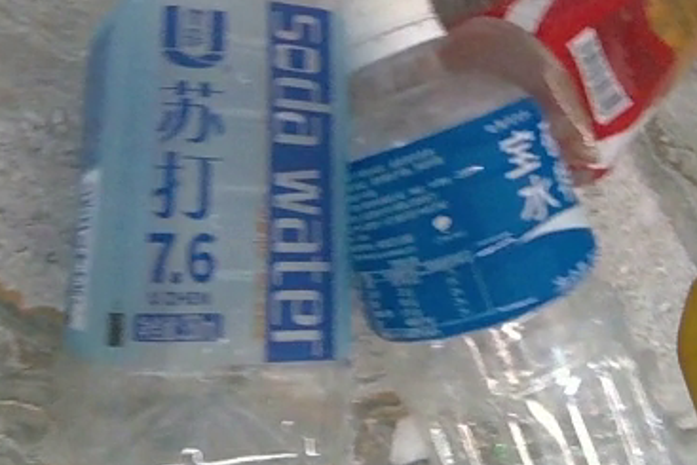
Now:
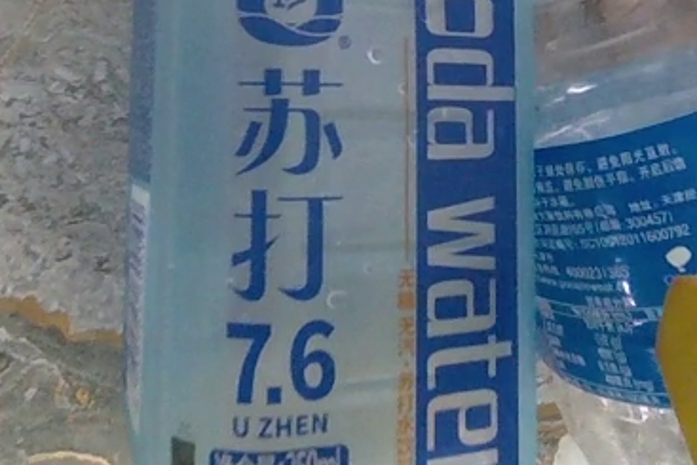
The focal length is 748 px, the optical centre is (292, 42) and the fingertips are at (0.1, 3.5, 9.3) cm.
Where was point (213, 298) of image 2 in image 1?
[139, 217]
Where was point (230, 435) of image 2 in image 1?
[147, 303]
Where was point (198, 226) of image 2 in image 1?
[131, 174]
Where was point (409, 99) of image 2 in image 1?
[265, 105]
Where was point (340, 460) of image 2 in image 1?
[217, 323]
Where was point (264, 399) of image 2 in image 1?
[170, 280]
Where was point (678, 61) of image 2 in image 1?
[441, 101]
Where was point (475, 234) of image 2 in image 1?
[306, 191]
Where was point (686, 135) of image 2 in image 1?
[441, 143]
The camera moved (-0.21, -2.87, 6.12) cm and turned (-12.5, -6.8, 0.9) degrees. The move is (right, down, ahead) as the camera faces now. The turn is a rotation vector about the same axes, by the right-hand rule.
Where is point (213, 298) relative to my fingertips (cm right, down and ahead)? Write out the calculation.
Match in image 1: (139, 217)
Lens distortion: small
Without the rotation = (139, 217) rotated by (12.5, 6.8, -0.9) degrees = (234, 51)
Disparity in y = 51 - 298 = -247 px
Pixels from centre = 51 - 42 = 9 px
Depth = (focal length · move down - pixels from centre · move ahead) / disparity = (748 · (-2.87) - 9 · 6.12) / (-247) = (-2146.76 - 55.08) / (-247) = -2201.84 / (-247) = 8.9 cm
Right of the camera = (x - centre x) · depth / focal length = (213 - 292) · 8.9 / 748 = -0.9 cm
Down from the camera = (y - centre y) · depth / focal length = (298 - 42) · 8.9 / 748 = 3.0 cm
Offset = (right, down, depth) - fingertips = (-0.9, 3.0, 8.9) - (0.1, 3.5, 9.3) = (-1.0, -0.5, -0.4) cm
Would the fingertips close on that exact spot? yes
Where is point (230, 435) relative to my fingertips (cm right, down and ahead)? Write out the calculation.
Match in image 1: (147, 303)
Lens distortion: small
Without the rotation = (147, 303) rotated by (12.5, 6.8, -0.9) degrees = (245, 129)
Disparity in y = 129 - 435 = -306 px
Pixels from centre = 129 - 42 = 87 px
Depth = (focal length · move down - pixels from centre · move ahead) / disparity = (748 · (-2.87) - 87 · 6.12) / (-306) = (-2146.76 - 532.44) / (-306) = -2679.2 / (-306) = 8.8 cm
Right of the camera = (x - centre x) · depth / focal length = (230 - 292) · 8.8 / 748 = -0.7 cm
Down from the camera = (y - centre y) · depth / focal length = (435 - 42) · 8.8 / 748 = 4.6 cm
Offset = (right, down, depth) - fingertips = (-0.7, 4.6, 8.8) - (0.1, 3.5, 9.3) = (-0.8, 1.1, -0.5) cm
Would the fingertips close on that exact spot? yes
